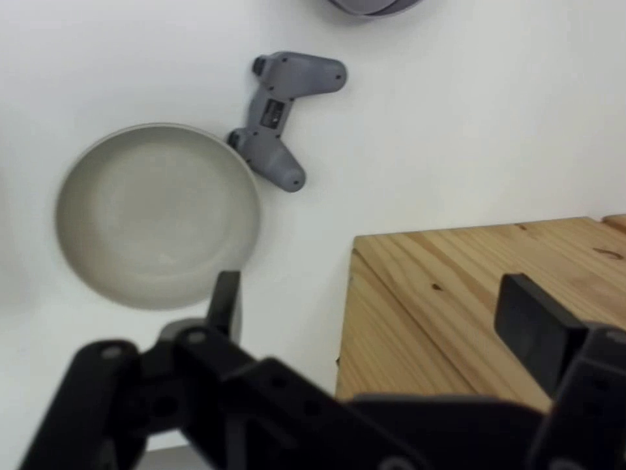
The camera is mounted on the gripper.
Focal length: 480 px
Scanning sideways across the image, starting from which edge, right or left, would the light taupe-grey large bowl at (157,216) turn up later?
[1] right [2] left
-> [1]
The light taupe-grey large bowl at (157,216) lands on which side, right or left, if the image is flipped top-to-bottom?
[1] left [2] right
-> [1]
